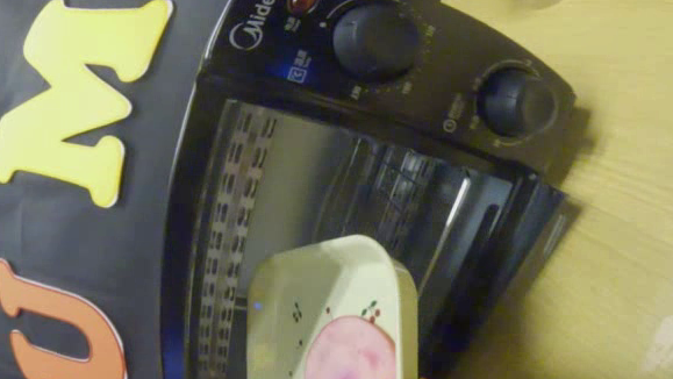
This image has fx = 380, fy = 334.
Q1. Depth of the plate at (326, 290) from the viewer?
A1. 19.6 centimeters

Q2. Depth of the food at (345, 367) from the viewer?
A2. 15.9 centimeters

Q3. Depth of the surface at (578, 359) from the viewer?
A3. 15.1 centimeters

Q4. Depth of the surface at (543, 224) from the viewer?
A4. 17.8 centimeters

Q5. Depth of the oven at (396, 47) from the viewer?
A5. 12.7 centimeters

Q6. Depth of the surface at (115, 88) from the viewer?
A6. 47.5 centimeters

